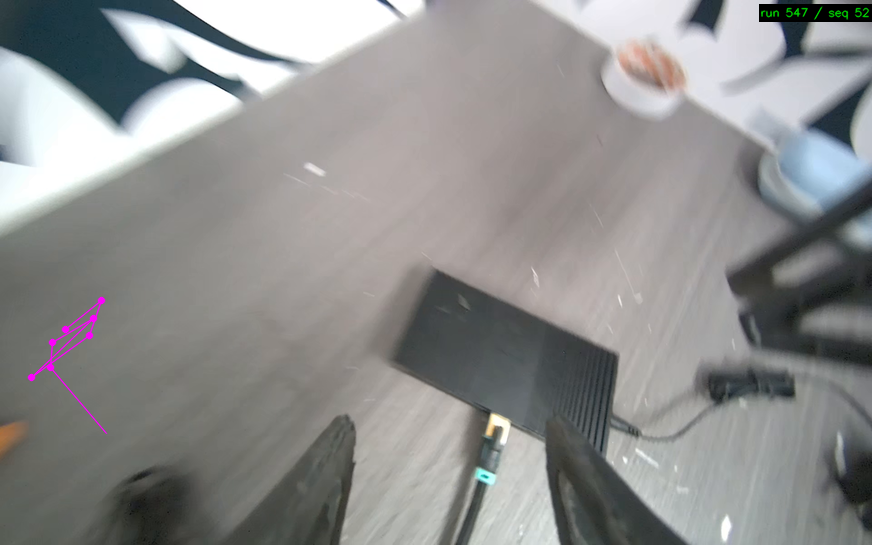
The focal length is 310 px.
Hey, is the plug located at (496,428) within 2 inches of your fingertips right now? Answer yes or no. No.
